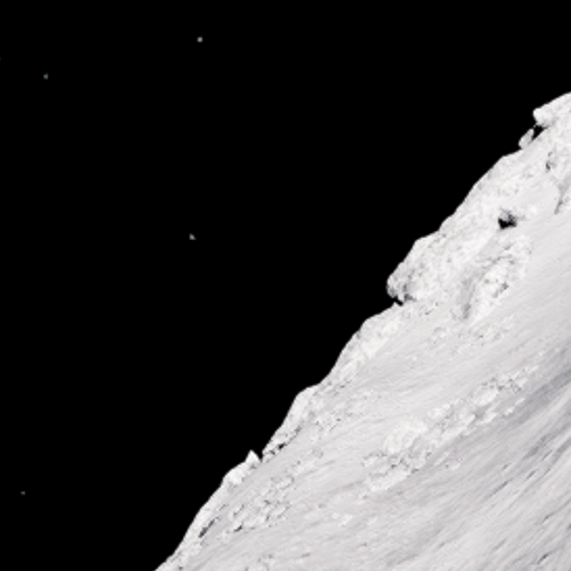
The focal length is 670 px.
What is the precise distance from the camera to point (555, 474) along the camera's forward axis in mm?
20904

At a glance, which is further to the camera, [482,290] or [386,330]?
[386,330]

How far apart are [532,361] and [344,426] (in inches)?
591

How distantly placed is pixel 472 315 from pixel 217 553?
1044 inches

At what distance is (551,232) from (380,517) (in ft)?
124

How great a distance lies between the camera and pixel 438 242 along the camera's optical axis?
77.5m

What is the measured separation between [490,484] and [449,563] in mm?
4248

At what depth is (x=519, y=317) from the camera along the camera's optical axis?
45.9 metres

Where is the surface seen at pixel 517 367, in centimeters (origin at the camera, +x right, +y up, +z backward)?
(1226, -454, -3641)

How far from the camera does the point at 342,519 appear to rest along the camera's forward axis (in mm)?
29913

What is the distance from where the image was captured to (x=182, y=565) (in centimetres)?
4087

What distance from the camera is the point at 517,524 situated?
19980 mm

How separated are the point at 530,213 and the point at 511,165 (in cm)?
1907

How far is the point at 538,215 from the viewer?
64.2 m

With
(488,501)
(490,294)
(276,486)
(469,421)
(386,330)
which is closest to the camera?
(488,501)

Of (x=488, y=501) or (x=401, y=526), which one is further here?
(x=401, y=526)

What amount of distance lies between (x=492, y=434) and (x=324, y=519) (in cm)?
900

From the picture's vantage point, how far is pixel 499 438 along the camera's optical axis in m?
28.3

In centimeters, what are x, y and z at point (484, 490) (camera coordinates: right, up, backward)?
(716, -755, -2441)

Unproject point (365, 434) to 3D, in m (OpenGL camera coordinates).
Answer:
(4.96, -9.53, -41.98)

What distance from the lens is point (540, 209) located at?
6514 cm

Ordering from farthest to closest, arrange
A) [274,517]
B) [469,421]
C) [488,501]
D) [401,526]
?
[274,517] → [469,421] → [401,526] → [488,501]

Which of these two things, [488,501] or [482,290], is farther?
[482,290]
